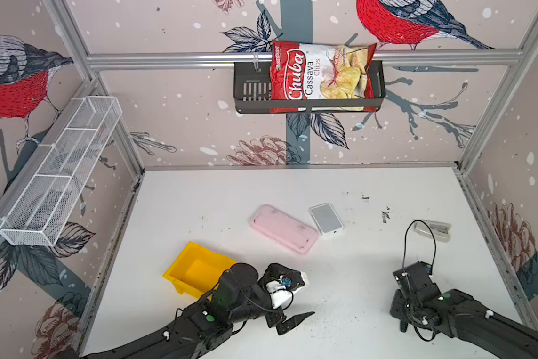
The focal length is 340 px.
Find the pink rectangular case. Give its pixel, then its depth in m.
(295, 234), 1.028 m
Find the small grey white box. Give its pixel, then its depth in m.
(326, 220), 1.062 m
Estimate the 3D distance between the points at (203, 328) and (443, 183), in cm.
96.2
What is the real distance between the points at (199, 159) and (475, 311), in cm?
97.8
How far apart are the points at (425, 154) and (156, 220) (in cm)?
96.4
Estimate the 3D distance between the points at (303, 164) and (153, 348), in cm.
87.3
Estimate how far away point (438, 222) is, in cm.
107.5
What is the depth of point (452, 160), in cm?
128.0
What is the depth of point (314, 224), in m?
1.071
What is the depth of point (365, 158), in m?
1.253
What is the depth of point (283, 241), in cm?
100.6
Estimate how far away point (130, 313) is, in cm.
90.2
